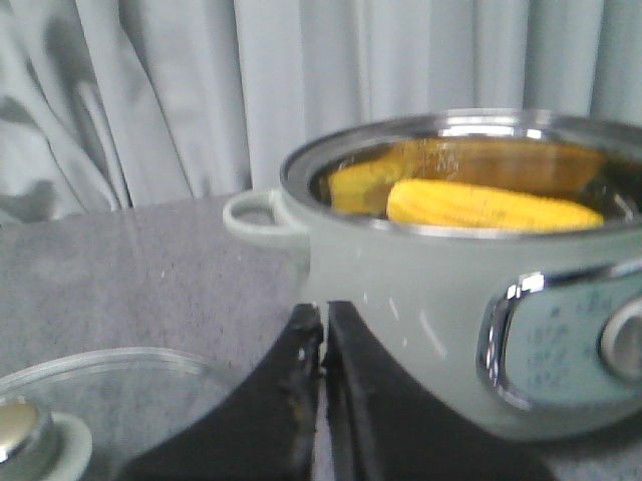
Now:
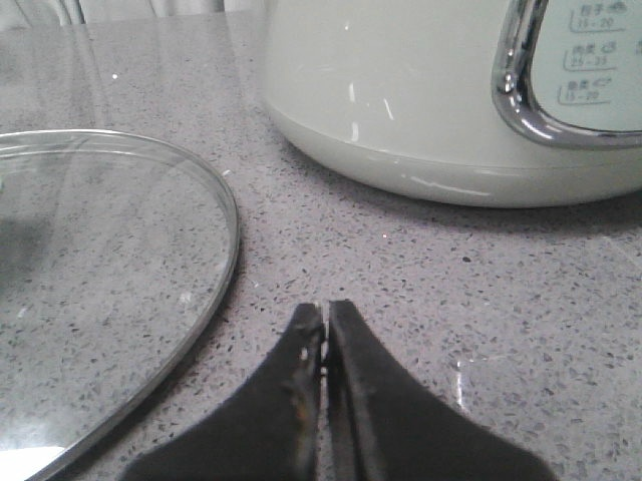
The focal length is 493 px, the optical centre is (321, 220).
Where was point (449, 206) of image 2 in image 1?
hidden
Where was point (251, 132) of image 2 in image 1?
hidden
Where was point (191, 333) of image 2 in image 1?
out of view
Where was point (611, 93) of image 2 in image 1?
[568, 383]
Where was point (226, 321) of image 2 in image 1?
out of view
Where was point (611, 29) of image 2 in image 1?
[560, 344]
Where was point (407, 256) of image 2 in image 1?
out of view
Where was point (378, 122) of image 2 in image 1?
hidden
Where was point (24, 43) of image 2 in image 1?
[81, 232]
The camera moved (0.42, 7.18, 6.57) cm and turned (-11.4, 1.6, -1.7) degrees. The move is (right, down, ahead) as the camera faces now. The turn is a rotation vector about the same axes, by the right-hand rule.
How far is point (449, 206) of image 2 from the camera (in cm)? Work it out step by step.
Same point in image 1: hidden, so can't triangulate
Depth ≈ 24.0 cm
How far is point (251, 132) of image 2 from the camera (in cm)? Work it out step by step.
Same point in image 1: hidden, so can't triangulate
Depth ≈ 32.2 cm
